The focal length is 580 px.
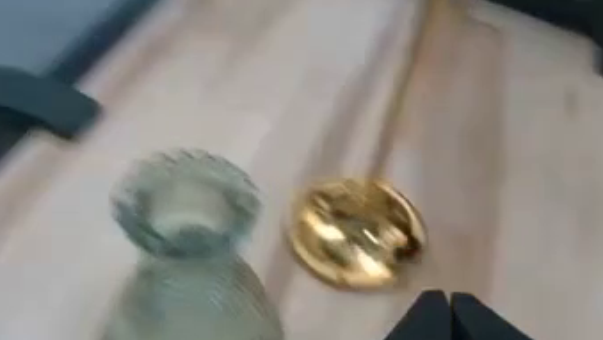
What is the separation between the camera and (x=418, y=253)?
26.9 cm

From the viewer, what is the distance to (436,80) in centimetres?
36.2

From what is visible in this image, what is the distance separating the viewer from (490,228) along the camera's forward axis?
0.940 feet

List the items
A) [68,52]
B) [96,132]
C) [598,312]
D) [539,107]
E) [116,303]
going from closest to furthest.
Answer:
[116,303]
[598,312]
[96,132]
[68,52]
[539,107]

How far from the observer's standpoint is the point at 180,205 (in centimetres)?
16.5

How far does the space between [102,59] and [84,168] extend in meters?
0.08

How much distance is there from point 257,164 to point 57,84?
0.10 meters

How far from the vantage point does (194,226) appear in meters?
0.16

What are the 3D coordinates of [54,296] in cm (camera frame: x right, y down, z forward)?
(-9.4, 5.0, 23.8)

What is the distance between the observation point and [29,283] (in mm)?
241

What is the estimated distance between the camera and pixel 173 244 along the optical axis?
160 millimetres

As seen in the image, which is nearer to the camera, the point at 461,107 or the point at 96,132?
the point at 96,132

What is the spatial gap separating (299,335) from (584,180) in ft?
0.64

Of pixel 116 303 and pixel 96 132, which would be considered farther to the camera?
pixel 96 132

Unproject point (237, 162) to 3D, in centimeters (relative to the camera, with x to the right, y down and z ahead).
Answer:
(-3.0, -0.3, 29.6)

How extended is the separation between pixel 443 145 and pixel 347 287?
0.373ft

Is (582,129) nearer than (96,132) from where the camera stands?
No

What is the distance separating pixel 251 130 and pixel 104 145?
0.07 meters

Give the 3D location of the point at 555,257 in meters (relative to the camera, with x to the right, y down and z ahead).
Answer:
(0.130, 0.044, 0.279)

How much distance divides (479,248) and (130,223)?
17.7cm

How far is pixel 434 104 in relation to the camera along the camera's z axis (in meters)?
0.35

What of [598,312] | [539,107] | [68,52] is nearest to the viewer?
[598,312]

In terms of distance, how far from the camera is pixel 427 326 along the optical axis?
3.26 inches
